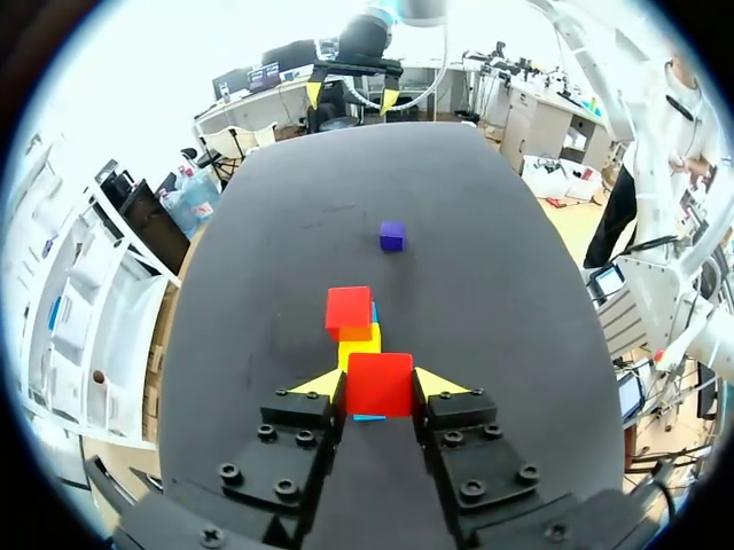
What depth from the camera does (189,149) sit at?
1.349 meters

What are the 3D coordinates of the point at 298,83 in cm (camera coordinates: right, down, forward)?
(-70.9, -175.8, 152.7)

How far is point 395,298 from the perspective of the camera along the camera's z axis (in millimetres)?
299

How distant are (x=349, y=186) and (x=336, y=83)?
2075 mm

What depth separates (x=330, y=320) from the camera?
0.523ft

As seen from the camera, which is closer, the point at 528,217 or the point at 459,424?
the point at 459,424

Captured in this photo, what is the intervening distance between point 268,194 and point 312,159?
0.457 feet

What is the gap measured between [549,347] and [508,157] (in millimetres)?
2109

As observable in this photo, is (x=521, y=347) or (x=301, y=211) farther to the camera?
(x=301, y=211)

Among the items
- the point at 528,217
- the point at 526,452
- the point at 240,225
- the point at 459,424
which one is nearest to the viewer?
the point at 459,424

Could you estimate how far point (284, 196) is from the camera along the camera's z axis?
1.417 feet

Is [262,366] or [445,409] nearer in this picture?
[445,409]

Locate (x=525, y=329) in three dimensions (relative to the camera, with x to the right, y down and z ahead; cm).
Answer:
(18.7, 6.2, 26.1)

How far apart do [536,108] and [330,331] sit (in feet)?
6.556

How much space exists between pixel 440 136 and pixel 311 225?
16.43 inches

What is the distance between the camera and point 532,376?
22.9 centimetres

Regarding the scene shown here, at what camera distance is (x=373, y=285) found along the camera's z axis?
1.019 feet

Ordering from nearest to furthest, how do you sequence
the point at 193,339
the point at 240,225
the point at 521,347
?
1. the point at 521,347
2. the point at 193,339
3. the point at 240,225

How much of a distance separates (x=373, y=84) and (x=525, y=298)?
272.2 centimetres

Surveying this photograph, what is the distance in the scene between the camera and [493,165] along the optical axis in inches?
17.84

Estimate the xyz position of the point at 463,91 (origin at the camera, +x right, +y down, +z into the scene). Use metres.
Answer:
(0.961, -2.130, 1.969)

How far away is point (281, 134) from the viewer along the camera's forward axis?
2432 millimetres

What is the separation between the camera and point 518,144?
1.515m
